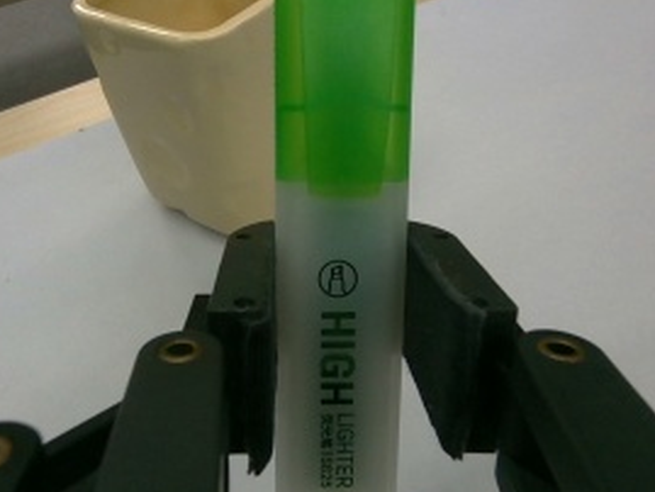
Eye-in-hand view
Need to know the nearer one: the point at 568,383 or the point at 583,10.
The point at 568,383.

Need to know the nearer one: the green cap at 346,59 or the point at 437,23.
The green cap at 346,59.

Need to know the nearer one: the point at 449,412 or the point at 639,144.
The point at 449,412.

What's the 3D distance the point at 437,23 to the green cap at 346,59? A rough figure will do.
Roughly 36 cm.

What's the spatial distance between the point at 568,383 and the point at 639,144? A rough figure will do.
Roughly 29 cm.

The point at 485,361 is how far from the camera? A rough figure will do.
Roughly 8 cm.

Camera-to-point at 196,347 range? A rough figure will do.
Roughly 7 cm.

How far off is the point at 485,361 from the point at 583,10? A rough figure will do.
Roughly 41 cm.

